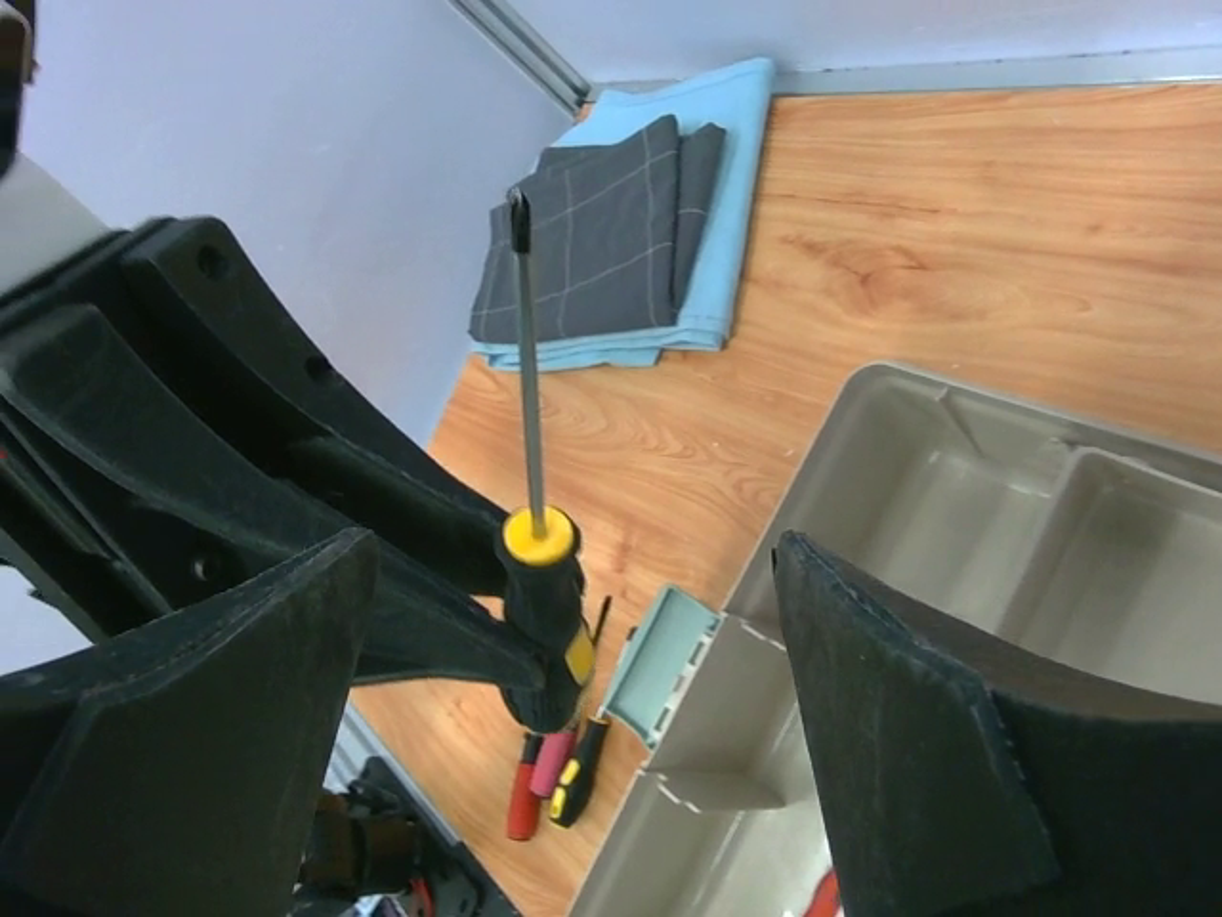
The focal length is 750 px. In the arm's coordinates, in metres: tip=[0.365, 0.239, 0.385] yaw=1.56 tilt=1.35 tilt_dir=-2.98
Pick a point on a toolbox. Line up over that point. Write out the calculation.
Toolbox: at (1058, 530)
Going straight down, the gripper lands at: (576, 552)
Offset right in the image ~ 0.065 m
Offset up in the image ~ 0.047 m
Image right, in the arm's axes = (cos(yaw), sin(yaw)) = (cos(1.56), sin(1.56)) = (0.011, 1.000)
Image up, in the arm's axes = (-sin(yaw), cos(yaw)) = (-1.000, 0.011)
Move = offset right * image right + offset up * image up = 0.065 * (0.011, 1.000) + 0.047 * (-1.000, 0.011) = (-0.046, 0.066) m
New position = tip + move = (0.365, 0.239) + (-0.046, 0.066) = (0.319, 0.305) m
Distance to move = sqrt((-0.046)**2 + 0.066**2) = 0.080 m
Lined up before the move (within 0.02 m)? 0.080 >= 0.02, so no
